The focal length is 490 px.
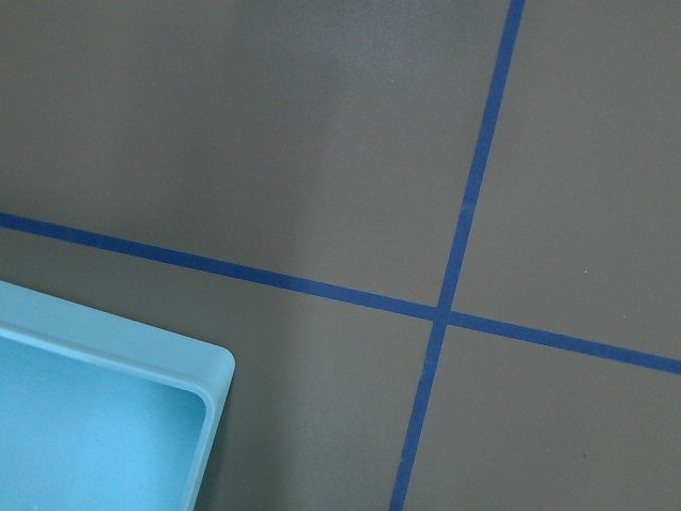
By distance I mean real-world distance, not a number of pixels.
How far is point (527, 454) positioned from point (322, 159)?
0.26 m

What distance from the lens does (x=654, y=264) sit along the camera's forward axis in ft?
1.17

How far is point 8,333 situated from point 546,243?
1.115 ft

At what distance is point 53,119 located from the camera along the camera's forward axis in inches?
13.67

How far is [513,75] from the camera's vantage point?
34.7 centimetres

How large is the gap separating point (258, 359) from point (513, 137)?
0.24m

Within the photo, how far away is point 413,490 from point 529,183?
240 millimetres

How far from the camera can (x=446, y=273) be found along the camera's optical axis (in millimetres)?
355

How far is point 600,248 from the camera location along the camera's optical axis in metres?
0.35

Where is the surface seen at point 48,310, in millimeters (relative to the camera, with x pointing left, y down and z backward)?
(188, 36, -318)

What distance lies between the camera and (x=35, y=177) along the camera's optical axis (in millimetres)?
350

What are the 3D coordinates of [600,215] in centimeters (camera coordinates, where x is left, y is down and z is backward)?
(-18.6, -2.9, -35.3)

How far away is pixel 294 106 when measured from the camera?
348mm

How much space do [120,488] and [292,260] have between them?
208 mm

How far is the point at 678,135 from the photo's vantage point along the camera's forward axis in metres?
0.35

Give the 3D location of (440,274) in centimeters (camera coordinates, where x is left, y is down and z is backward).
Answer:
(-7.2, 1.3, -35.5)

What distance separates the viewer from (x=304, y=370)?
1.178ft

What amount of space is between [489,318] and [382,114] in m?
0.17
